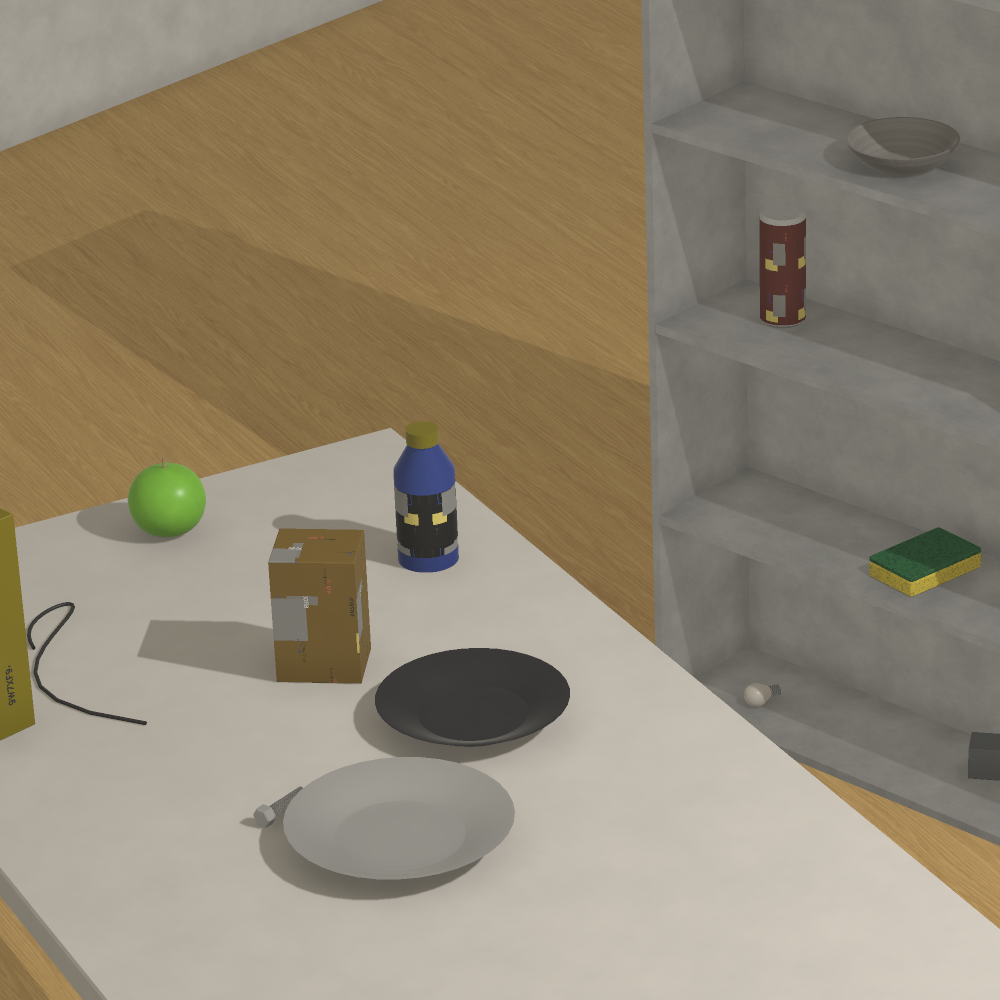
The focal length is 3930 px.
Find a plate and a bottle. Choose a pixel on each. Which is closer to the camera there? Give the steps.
Plate: pixel (399, 818), depth ≈ 319.4 cm
Bottle: pixel (425, 502), depth ≈ 354.5 cm
Comparison: 319.4 < 354.5
Closer to the camera: plate
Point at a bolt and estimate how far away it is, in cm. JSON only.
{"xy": [273, 810], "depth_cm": 320.1}
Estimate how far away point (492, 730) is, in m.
3.314
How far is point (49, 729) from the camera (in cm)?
335.1
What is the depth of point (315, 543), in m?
3.381
